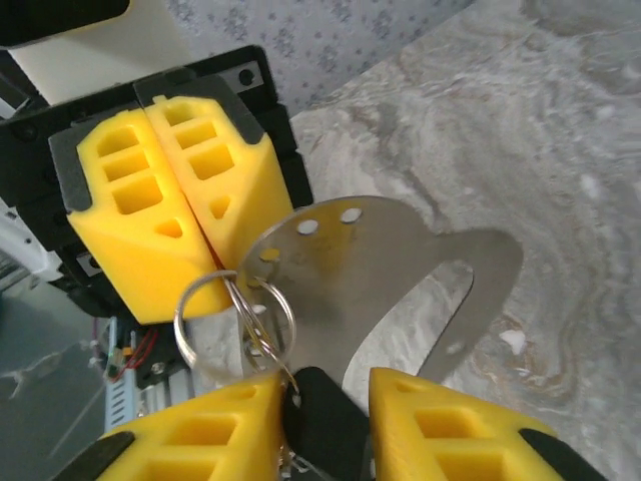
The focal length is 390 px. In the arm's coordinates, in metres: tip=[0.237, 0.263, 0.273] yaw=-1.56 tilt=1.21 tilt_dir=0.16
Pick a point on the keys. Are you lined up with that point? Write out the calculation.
Keys: pixel (322, 426)
Spot straight below the gripper: (326, 389)
Error right in the picture ≈ 0.000 m
Error up in the picture ≈ -0.010 m
Picture right, in the arm's axes = (cos(yaw), sin(yaw)) = (cos(-1.56), sin(-1.56)) = (0.011, -1.000)
Picture up, in the arm's axes = (-sin(yaw), cos(yaw)) = (1.000, 0.011)
Move = error right × picture right + error up × picture up = 0.000 × (0.011, -1.000) + (-0.010) × (1.000, 0.011) = (-0.010, 0.000) m
New position = tip + move = (0.237, 0.263) + (-0.010, 0.000) = (0.227, 0.263) m
Length of the move = √((-0.010)² + 0.000²) = 0.010 m
Lined up (within 0.02 m)? 0.010 < 0.02, so yes
